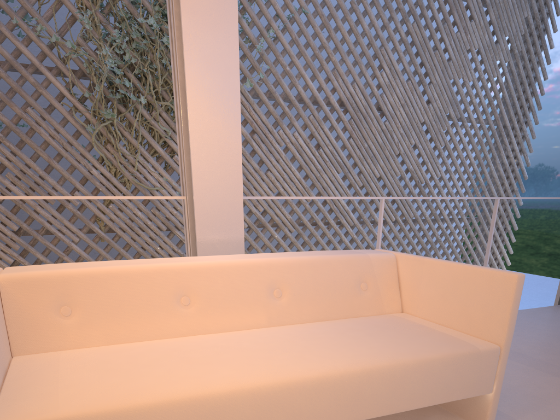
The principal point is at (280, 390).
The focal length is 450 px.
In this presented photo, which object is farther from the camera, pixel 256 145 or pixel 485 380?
pixel 256 145

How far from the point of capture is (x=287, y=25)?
2718 mm

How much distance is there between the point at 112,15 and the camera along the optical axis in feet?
7.95

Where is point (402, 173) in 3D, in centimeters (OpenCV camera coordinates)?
(95, -169, 351)

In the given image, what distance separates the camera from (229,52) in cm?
119

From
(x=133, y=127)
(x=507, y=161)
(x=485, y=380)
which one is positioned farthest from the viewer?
(x=507, y=161)

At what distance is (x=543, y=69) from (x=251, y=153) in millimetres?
2877

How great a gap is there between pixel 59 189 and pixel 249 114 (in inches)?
48.9

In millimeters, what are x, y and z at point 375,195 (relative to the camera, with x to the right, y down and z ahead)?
(737, -1510, 3476)

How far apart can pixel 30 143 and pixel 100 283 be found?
1950 millimetres

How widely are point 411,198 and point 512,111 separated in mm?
3114

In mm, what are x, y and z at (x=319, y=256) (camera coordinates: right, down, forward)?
(98, -333, 1115)

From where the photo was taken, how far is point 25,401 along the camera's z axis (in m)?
0.67

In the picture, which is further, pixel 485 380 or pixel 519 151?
pixel 519 151

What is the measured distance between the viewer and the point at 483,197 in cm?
181

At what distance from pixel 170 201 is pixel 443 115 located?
2.31m

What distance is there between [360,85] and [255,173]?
990 mm

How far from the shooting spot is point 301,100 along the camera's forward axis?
3025 mm

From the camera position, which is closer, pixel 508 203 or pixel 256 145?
pixel 256 145

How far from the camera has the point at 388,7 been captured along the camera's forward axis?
9.84ft

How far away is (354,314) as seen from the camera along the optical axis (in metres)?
1.15

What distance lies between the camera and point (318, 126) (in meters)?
3.03

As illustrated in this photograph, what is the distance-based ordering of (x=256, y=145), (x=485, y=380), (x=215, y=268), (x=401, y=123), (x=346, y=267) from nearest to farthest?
(x=485, y=380)
(x=215, y=268)
(x=346, y=267)
(x=256, y=145)
(x=401, y=123)
